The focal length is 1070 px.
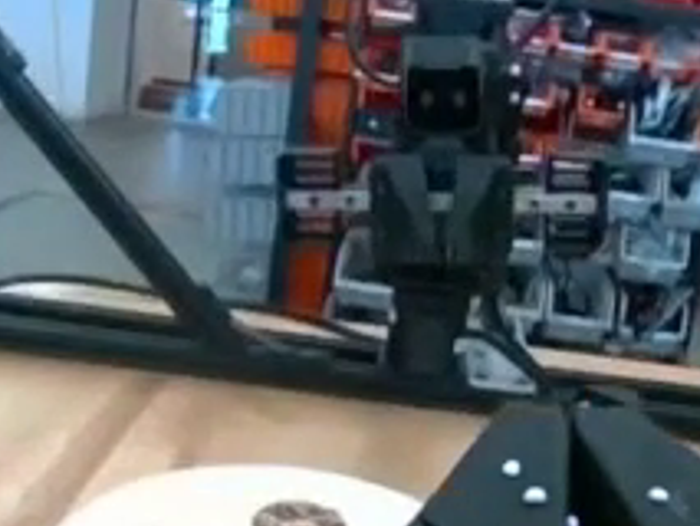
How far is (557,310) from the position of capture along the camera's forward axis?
239.7 cm

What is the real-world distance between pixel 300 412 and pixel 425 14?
272 mm

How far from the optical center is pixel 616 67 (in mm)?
2244

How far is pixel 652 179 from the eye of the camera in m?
2.305

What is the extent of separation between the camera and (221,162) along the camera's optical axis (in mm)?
2687

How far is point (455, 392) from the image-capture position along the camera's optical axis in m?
0.746

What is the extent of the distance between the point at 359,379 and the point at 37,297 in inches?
10.07

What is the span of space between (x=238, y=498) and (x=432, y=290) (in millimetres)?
250

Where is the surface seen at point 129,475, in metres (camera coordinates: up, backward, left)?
(-0.115, -0.596, 0.118)

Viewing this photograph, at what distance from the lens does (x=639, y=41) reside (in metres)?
2.244

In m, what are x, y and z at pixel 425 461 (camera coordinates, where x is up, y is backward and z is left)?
(-0.122, -0.658, -0.048)

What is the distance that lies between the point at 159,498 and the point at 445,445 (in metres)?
0.216

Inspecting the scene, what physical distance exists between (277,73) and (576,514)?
269.6 cm

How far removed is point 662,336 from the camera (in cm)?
234.7

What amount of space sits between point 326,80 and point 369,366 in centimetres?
190.7

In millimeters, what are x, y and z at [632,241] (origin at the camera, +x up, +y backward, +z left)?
(47, -2307, -627)

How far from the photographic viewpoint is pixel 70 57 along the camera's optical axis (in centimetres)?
491.0

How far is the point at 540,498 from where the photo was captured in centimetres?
7.8
